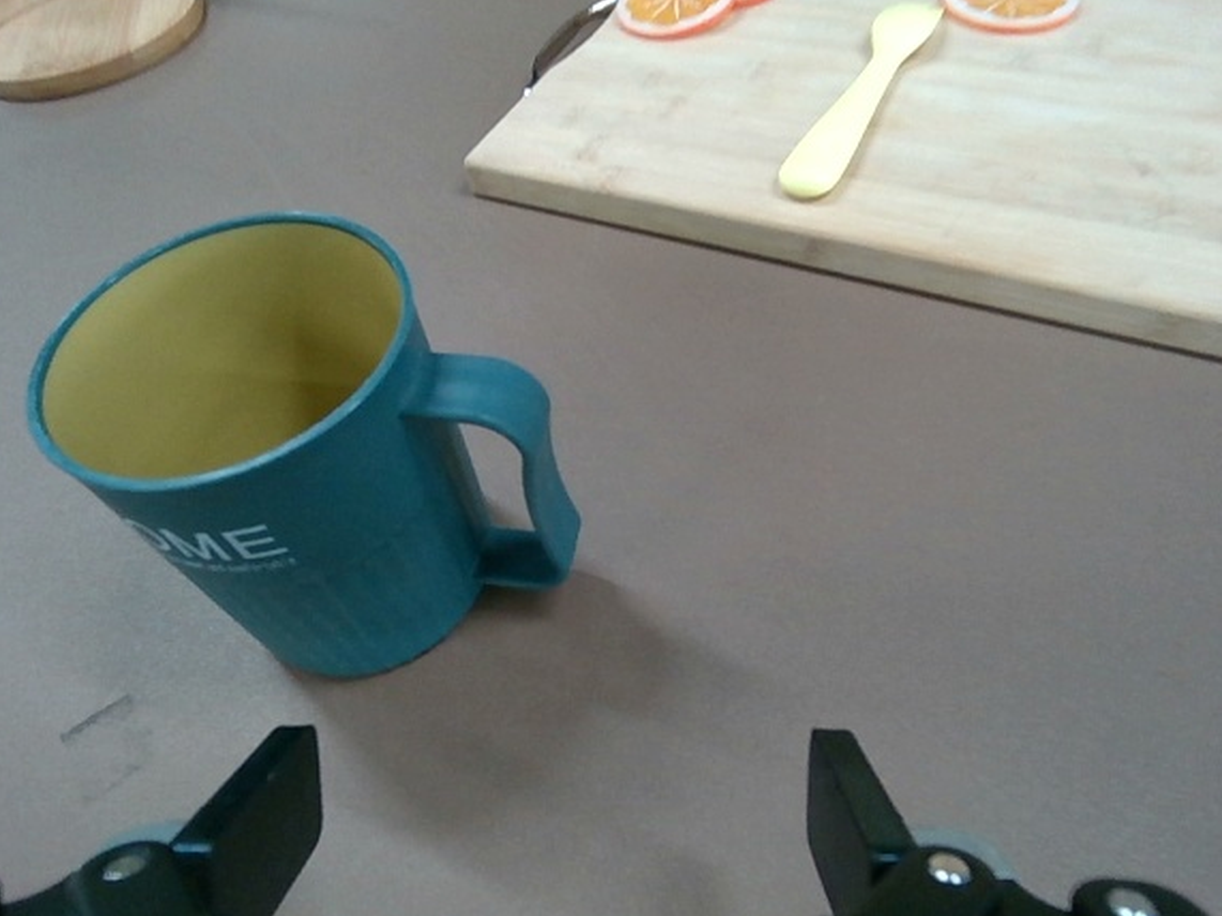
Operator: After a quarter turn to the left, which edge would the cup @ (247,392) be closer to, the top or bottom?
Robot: bottom
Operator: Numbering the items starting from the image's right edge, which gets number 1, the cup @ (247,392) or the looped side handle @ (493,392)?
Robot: the looped side handle
